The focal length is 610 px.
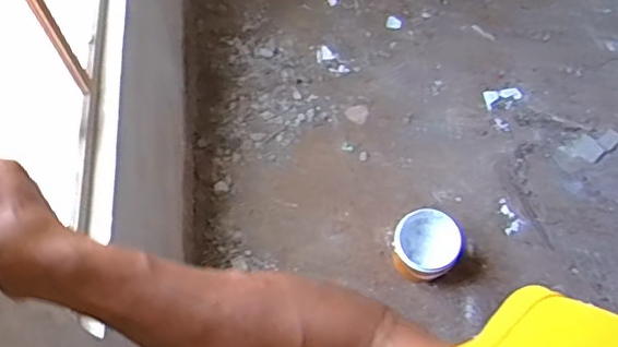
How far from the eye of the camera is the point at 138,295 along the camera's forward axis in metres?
0.399

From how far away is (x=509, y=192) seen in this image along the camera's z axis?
1.657m

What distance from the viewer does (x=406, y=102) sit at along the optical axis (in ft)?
6.118

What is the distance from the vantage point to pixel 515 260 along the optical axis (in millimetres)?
1564

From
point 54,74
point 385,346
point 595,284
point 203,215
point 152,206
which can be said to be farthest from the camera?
point 203,215

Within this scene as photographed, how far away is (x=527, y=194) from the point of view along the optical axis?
165.8 cm

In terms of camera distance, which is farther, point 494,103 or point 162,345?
point 494,103

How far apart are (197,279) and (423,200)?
131.5 centimetres

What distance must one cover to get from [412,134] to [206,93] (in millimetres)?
644

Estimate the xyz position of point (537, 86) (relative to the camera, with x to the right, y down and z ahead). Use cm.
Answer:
(68.2, -25.9, 181.0)

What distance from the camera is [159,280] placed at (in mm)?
401

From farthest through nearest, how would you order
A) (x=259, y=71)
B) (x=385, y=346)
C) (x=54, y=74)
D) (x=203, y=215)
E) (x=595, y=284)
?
1. (x=259, y=71)
2. (x=203, y=215)
3. (x=595, y=284)
4. (x=54, y=74)
5. (x=385, y=346)

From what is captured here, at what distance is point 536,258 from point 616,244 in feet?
0.688

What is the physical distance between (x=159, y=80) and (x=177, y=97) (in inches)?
5.61

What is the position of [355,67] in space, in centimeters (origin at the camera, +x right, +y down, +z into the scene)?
(15.0, -34.4, 196.0)

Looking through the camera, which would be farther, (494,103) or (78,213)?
(494,103)

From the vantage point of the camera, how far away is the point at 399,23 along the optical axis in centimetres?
202.5

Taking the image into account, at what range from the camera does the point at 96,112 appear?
113.5cm

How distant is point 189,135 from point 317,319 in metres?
1.433

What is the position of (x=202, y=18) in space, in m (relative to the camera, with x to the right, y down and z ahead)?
(-0.359, -0.525, 2.049)

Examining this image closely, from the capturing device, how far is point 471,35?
1960 millimetres

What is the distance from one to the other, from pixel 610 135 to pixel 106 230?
4.599 feet

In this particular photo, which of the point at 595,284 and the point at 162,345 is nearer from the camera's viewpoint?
the point at 162,345
